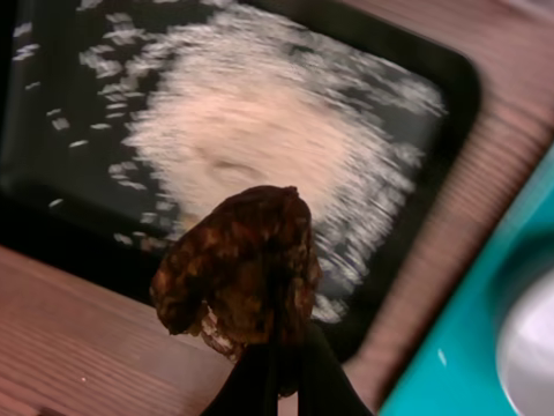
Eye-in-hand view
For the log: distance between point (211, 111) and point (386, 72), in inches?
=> 4.0 inches.
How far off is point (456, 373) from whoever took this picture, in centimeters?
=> 25.3 centimeters.
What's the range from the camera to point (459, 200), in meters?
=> 0.223 meters.
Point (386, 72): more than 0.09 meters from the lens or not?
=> Yes.
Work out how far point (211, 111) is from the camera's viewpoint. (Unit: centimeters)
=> 22.1 centimeters.
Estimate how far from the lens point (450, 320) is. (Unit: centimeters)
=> 24.1 centimeters.
